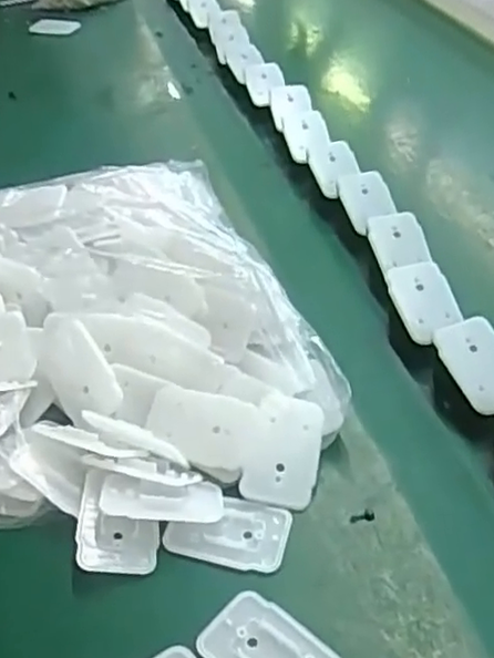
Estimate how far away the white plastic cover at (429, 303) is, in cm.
54.4
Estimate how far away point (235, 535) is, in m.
0.42
